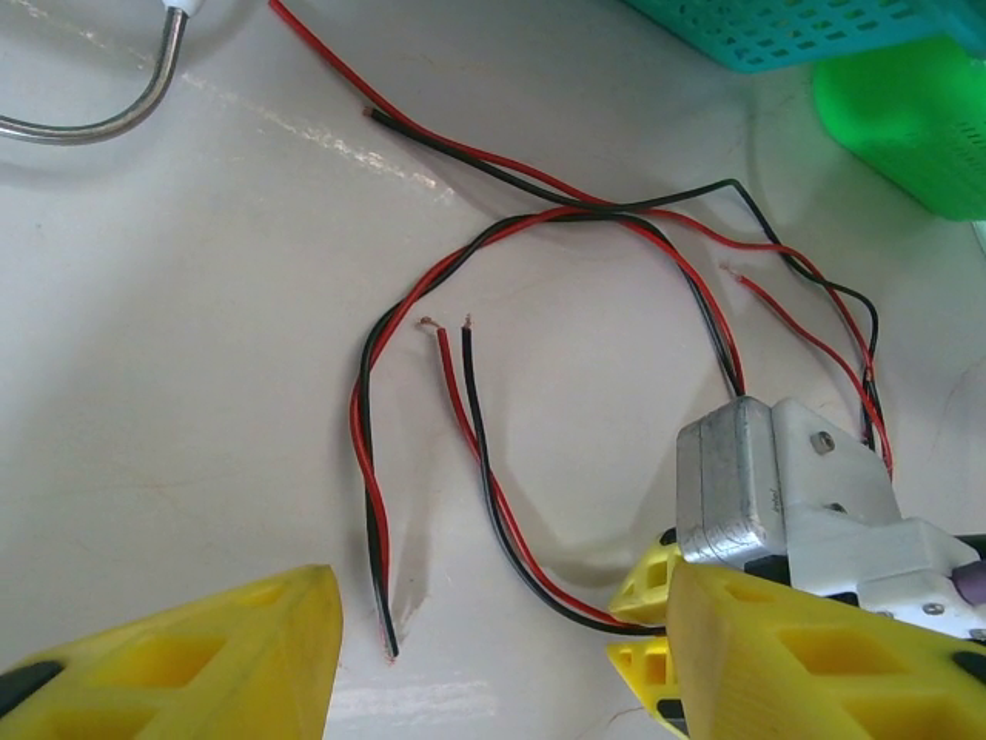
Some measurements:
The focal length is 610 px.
### Which side of the fingers is the teal basket at (747, 34) on, and how far over? (in inches) Digits only. Positive means left.
-4.4

### For pointing straight at the teal basket at (747, 34), is the needed shift up or down in the camera frame?
up

